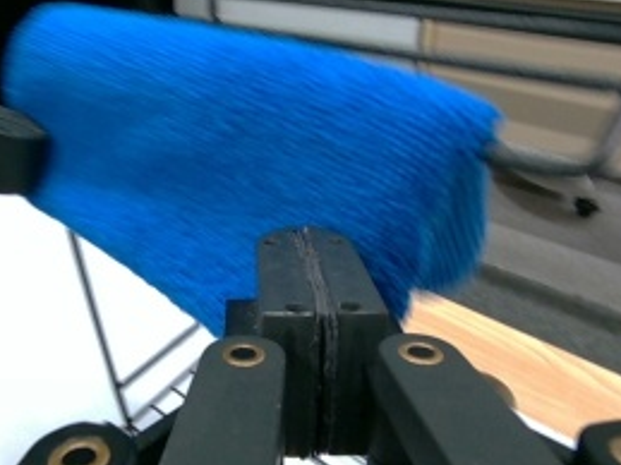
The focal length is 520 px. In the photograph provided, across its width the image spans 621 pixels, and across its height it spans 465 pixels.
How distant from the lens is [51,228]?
53.1cm

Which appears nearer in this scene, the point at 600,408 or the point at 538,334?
the point at 600,408

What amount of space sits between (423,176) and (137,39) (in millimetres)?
94

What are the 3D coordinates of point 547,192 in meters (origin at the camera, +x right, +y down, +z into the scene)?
(0.762, -0.128, 1.780)

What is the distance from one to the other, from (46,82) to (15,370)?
1.002 feet

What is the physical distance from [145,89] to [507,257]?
4.873ft

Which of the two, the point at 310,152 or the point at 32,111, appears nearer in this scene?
the point at 310,152

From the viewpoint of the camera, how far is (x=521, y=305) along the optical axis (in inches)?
53.43

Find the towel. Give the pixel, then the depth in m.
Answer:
(262, 173), 0.141 m

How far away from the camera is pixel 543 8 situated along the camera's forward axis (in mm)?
891

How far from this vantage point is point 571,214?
1680 mm

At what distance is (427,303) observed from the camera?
1.595 feet

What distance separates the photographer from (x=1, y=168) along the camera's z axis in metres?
0.158

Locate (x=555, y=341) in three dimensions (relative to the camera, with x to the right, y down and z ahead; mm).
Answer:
(557, 252, 1263)

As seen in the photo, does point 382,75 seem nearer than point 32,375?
Yes

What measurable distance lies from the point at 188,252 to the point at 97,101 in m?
0.056

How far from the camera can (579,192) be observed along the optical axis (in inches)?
65.79

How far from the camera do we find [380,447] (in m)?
0.079
